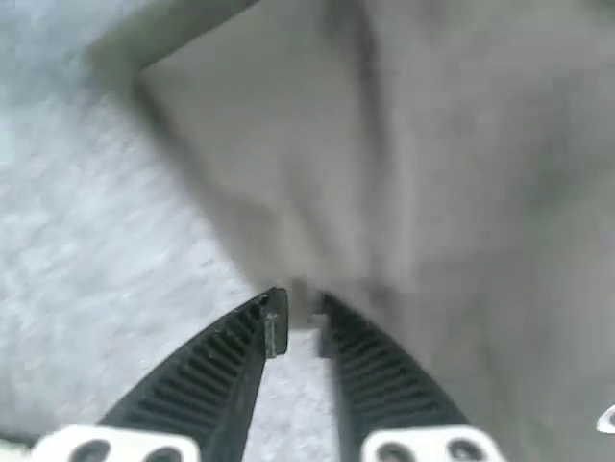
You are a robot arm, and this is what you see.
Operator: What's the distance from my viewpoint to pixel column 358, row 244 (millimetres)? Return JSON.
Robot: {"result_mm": 151}
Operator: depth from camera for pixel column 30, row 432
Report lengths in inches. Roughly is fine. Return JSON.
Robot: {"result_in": 8}
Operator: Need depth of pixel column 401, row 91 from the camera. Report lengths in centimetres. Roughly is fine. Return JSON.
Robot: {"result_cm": 13}
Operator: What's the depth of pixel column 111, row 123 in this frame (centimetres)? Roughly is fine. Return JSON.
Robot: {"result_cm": 13}
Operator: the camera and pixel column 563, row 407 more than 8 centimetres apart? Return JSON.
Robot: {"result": true}
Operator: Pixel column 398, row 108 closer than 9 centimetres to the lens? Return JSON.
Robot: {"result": false}
